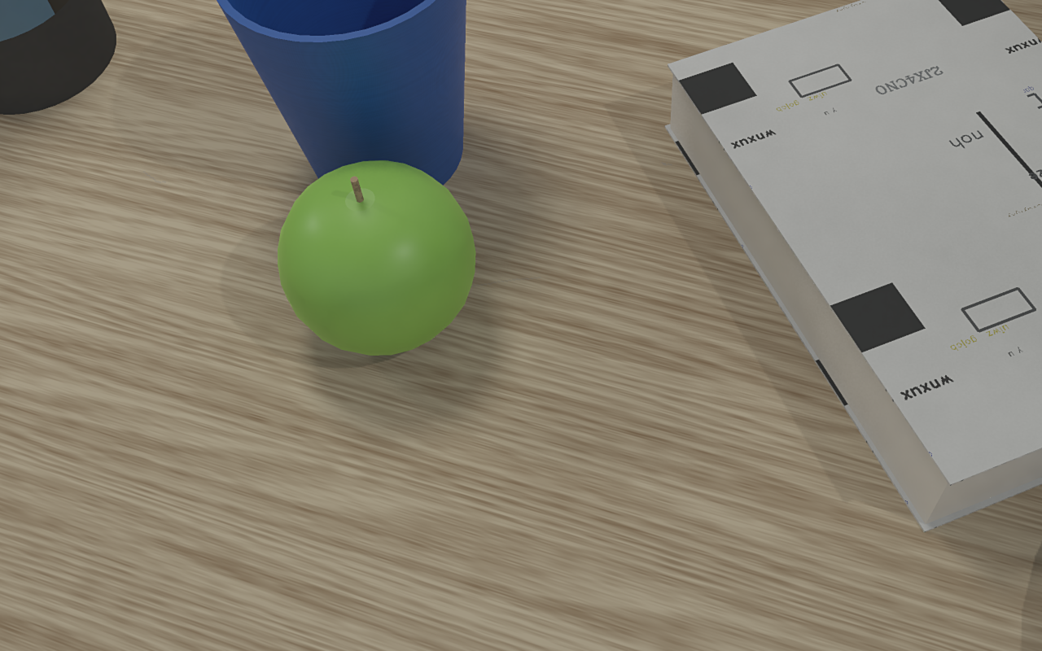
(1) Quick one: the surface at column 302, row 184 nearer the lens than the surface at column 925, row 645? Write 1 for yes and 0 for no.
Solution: 0
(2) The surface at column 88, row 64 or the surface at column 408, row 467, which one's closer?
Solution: Of the surface at column 408, row 467 and the surface at column 88, row 64, nearest the camera position is the surface at column 408, row 467.
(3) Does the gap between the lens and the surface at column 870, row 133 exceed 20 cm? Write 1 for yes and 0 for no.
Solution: 1
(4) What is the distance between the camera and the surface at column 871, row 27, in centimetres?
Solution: The surface at column 871, row 27 is at a depth of 43.9 cm.
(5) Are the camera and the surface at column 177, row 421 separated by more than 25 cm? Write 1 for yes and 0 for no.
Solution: 1
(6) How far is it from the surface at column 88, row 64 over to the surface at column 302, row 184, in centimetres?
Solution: The surface at column 88, row 64 and the surface at column 302, row 184 are 12.4 cm apart.
